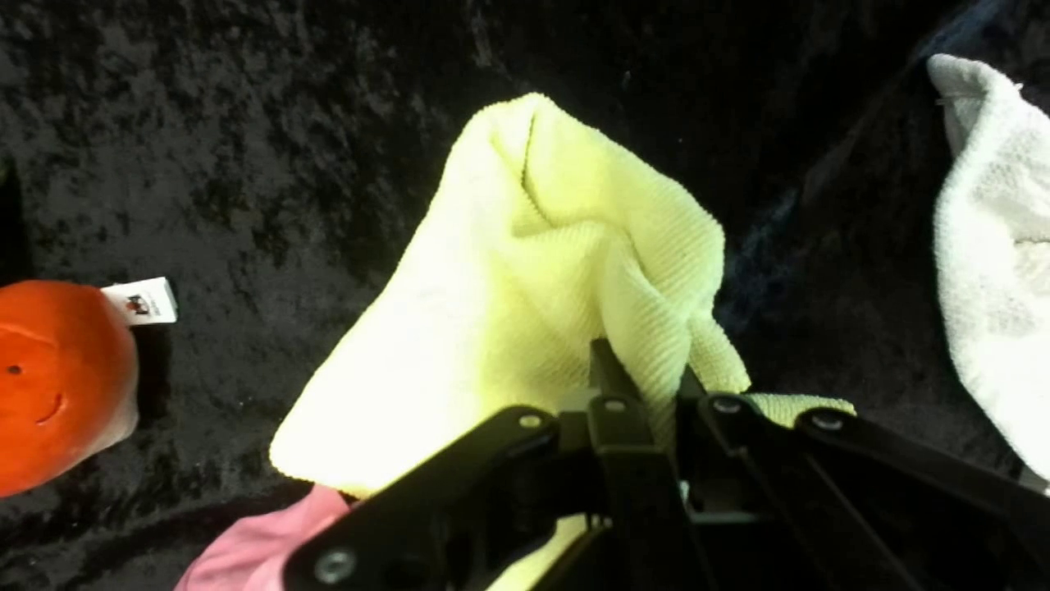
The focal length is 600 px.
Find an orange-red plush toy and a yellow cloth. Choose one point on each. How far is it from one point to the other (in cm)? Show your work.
Orange-red plush toy: at (67, 343), depth ≈ 22.0 cm
Yellow cloth: at (563, 255), depth ≈ 17.2 cm
Gap across the image ≈ 18.1 cm
Depth gap = 22.0 - 17.2 = 4.8 cm
Total distance = sqrt(gap across the image^2 + depth gap^2) = sqrt(18.1^2 + 4.8^2) = 18.7 cm
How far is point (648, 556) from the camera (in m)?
0.077
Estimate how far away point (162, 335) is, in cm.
27.4
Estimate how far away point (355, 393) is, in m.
0.187
